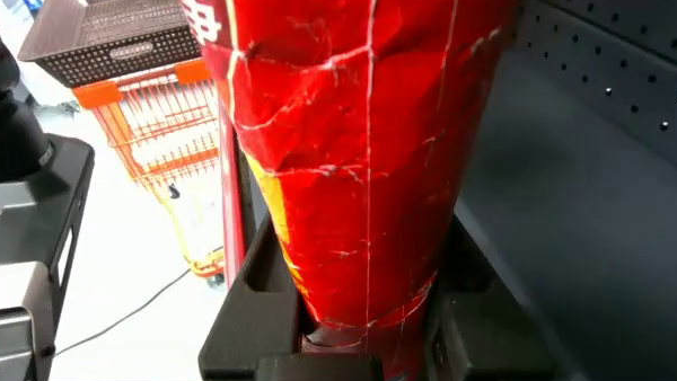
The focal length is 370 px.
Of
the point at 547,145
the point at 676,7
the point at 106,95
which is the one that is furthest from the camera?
the point at 106,95

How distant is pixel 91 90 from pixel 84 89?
1.3 centimetres

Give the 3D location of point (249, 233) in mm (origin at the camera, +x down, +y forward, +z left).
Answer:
(29, 247, 60)

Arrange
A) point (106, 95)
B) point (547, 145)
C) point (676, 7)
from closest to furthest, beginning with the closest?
point (676, 7), point (547, 145), point (106, 95)

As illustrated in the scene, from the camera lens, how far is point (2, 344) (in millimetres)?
305

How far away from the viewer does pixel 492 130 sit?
31.5cm

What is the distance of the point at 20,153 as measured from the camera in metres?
0.393

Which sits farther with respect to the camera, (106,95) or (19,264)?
(106,95)

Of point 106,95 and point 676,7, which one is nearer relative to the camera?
point 676,7

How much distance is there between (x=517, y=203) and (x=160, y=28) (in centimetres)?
67.4

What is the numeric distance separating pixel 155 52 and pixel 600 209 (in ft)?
2.394

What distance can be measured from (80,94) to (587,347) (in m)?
0.827

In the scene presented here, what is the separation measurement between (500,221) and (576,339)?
81 millimetres

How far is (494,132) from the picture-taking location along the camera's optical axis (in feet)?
1.025

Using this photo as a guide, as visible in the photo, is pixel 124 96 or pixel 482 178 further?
pixel 124 96

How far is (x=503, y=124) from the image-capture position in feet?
1.046

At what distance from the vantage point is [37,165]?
41.2 centimetres

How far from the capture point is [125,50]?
65.9cm

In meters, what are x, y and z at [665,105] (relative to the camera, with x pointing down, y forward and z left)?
(-0.057, 0.249, -0.218)

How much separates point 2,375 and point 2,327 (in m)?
0.041

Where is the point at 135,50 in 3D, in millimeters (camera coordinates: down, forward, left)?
(-260, 665, 375)

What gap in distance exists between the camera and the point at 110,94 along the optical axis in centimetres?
69.8

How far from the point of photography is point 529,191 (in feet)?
0.867
